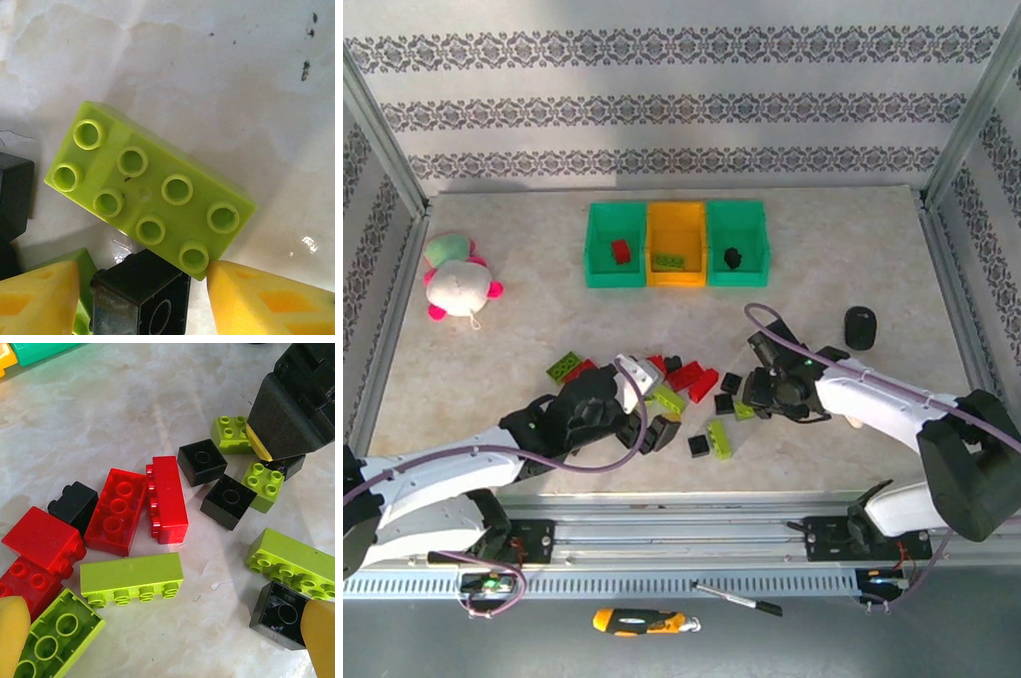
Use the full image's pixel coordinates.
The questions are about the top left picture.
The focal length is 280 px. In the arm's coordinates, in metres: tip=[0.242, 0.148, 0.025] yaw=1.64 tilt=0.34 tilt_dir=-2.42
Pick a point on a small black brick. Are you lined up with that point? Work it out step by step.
Small black brick: pixel (140, 297)
Spot straight below the gripper: (145, 274)
Offset right in the picture: about 0.001 m
Offset up in the picture: about 0.000 m
Picture right, in the arm's axes = (cos(yaw), sin(yaw)) = (cos(1.64), sin(1.64)) = (-0.069, 0.998)
Picture up, in the arm's axes = (-sin(yaw), cos(yaw)) = (-0.998, -0.069)
Move = offset right * picture right + offset up * picture up = 0.001 * (-0.069, 0.998) + 0.000 * (-0.998, -0.069) = (0.000, 0.001) m
New position = tip + move = (0.242, 0.148) + (0.000, 0.001) = (0.242, 0.149) m
Distance to move = sqrt(0.000^2 + 0.001^2) = 0.001 m
Lined up (within 0.02 m)? 0.001 < 0.02, so yes
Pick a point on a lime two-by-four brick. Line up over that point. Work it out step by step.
Lime two-by-four brick: pixel (150, 189)
Spot straight below the gripper: (145, 274)
Offset right in the picture: about 0.001 m
Offset up in the picture: about 0.030 m
Picture right, in the arm's axes = (cos(yaw), sin(yaw)) = (cos(1.64), sin(1.64)) = (-0.069, 0.998)
Picture up, in the arm's axes = (-sin(yaw), cos(yaw)) = (-0.998, -0.069)
Move = offset right * picture right + offset up * picture up = 0.001 * (-0.069, 0.998) + 0.030 * (-0.998, -0.069) = (-0.030, -0.001) m
New position = tip + move = (0.242, 0.148) + (-0.030, -0.001) = (0.212, 0.147) m
Distance to move = sqrt((-0.030)^2 + (-0.001)^2) = 0.030 m
Lined up to begin with (within 0.02 m)? 0.030 >= 0.02, so no
